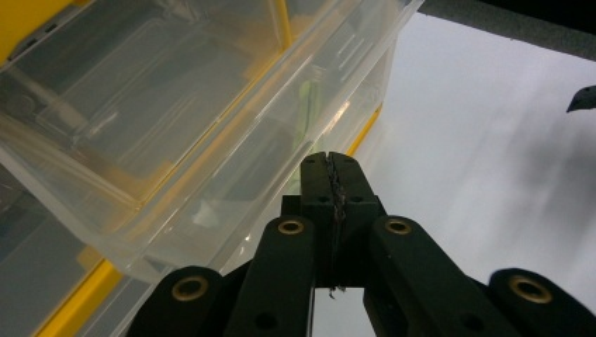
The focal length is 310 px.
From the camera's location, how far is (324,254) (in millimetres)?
84

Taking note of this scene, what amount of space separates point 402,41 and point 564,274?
358 mm

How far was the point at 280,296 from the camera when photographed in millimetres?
55

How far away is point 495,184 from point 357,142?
0.163m

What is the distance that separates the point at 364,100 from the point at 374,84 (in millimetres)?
20

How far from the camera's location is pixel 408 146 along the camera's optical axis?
15.07 inches

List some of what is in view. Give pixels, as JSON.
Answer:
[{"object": "clear drawer", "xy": [175, 132]}]

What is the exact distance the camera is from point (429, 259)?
64 mm

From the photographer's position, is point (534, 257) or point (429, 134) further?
point (429, 134)

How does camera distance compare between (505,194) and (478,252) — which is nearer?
(478,252)

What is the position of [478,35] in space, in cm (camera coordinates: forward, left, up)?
(45.0, -26.9, 19.8)

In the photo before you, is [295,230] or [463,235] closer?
[295,230]

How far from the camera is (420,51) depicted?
1.482 feet

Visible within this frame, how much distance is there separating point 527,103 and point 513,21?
4.850ft

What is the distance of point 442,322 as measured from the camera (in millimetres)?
48

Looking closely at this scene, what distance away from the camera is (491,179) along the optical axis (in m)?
0.350

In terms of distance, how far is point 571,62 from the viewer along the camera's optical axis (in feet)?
1.335

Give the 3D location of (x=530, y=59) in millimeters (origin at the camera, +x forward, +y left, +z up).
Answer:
(419, -322, 151)
